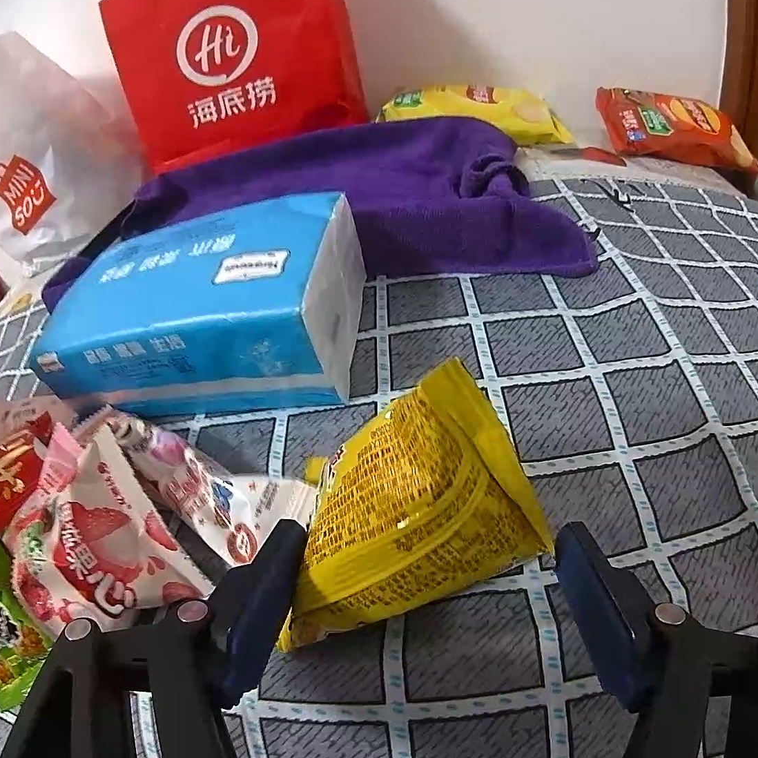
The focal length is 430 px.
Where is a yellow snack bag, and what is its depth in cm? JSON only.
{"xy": [429, 506], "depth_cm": 8.8}
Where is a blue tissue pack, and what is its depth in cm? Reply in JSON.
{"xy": [237, 309], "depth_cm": 12.3}
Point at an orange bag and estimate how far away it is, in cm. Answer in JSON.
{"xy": [682, 129], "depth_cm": 31.3}
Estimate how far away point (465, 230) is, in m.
0.192
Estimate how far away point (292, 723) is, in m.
0.092
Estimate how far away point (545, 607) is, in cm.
11.2
